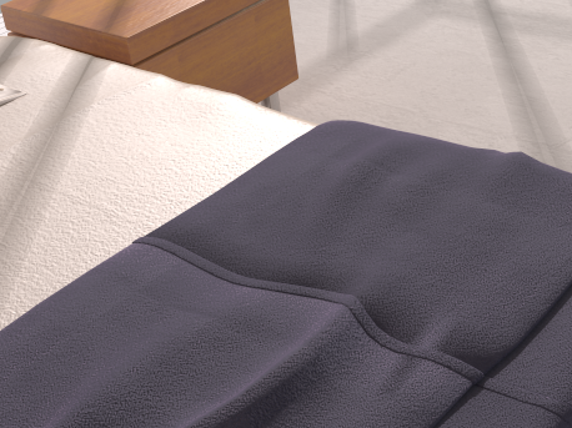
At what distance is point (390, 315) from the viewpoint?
1.69 meters

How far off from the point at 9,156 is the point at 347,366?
1086 millimetres

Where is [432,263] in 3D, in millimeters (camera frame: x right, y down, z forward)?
(237, 80, 1793)

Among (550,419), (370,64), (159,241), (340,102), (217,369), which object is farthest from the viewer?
(370,64)

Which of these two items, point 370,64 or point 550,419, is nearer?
point 550,419

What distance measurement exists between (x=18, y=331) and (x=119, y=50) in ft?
4.19

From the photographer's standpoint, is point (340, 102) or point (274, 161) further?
point (340, 102)

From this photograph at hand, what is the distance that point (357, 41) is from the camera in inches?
161

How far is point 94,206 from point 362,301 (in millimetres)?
680

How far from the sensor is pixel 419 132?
3.44 meters

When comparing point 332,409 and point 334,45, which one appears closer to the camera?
point 332,409

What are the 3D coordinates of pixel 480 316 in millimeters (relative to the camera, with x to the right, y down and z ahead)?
(290, 152, 1658)

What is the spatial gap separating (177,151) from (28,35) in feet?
3.64

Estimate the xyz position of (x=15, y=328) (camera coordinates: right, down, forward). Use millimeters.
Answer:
(-436, 184, 1827)

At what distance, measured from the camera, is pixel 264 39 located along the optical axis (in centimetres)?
329

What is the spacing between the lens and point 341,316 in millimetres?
1658

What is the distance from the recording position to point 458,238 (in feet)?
6.04

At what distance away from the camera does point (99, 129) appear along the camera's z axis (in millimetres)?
2436

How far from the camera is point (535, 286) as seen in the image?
5.62 feet

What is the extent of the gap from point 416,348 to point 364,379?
0.31 feet

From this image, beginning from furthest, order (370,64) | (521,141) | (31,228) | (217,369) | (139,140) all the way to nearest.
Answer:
(370,64) → (521,141) → (139,140) → (31,228) → (217,369)

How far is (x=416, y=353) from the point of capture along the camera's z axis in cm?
160

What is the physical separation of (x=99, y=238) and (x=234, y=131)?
0.44 m
